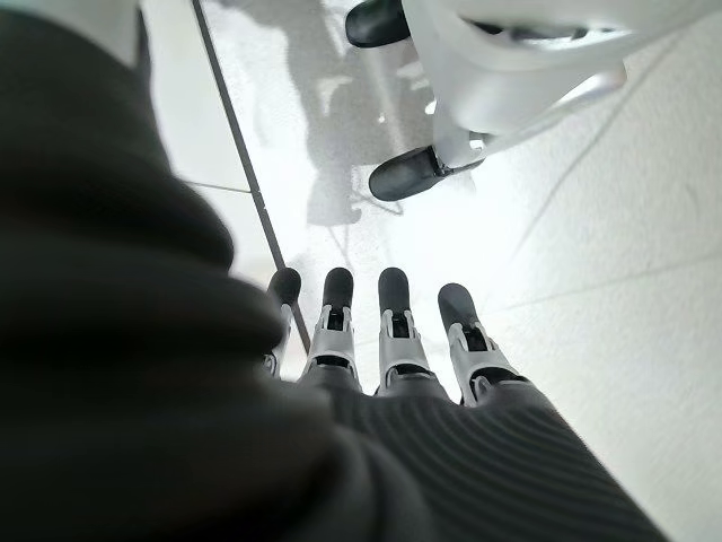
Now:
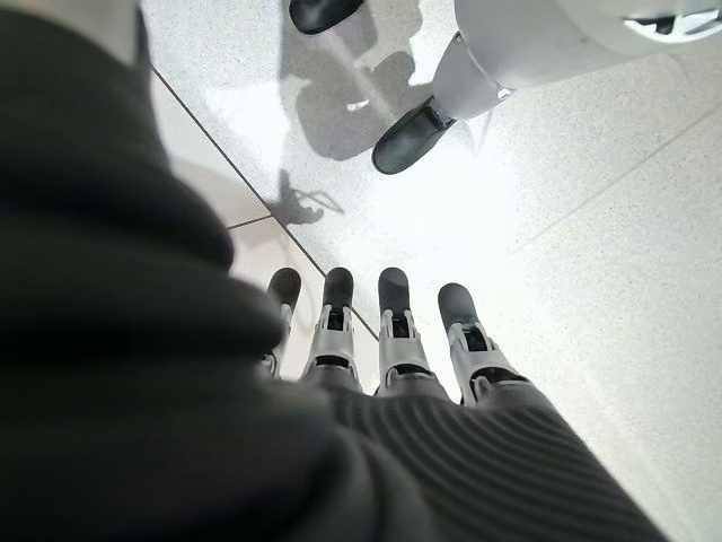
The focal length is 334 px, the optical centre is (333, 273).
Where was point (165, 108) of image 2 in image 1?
[188, 59]
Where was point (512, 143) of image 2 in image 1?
[504, 214]
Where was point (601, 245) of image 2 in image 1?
[556, 344]
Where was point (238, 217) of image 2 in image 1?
[209, 179]
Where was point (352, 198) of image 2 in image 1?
[338, 208]
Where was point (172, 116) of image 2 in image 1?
[191, 68]
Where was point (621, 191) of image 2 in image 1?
[593, 299]
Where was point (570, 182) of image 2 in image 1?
[546, 271]
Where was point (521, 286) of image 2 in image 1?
hidden
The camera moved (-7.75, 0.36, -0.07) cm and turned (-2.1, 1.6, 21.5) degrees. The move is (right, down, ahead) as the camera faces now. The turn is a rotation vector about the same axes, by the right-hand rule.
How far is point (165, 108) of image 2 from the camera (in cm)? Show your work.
In image 1: (188, 59)
Lens distortion: small
Without the rotation = (188, 59) rotated by (2.1, -1.6, -21.5) degrees = (100, 111)
Disparity in x = 100 - 165 = -65 px
Pixels from centre = 100 - 333 = -233 px
Depth = (focal length * move right - pixels from centre * move ahead) / disparity = (334 * (-7.75) - (-233) * (-0.07)) / (-65) = (-2588.5 - 16.31) / (-65) = -2604.81 / (-65) = 40.1 cm
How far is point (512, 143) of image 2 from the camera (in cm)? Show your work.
In image 1: (504, 214)
Lens distortion: small
Without the rotation = (504, 214) rotated by (2.1, -1.6, -21.5) degrees = (459, 145)
Disparity in x = 459 - 512 = -53 px
Pixels from centre = 459 - 333 = 126 px
Depth = (focal length * move right - pixels from centre * move ahead) / disparity = (334 * (-7.75) - 126 * (-0.07)) / (-53) = (-2588.5 - (-8.82)) / (-53) = -2579.68 / (-53) = 48.7 cm
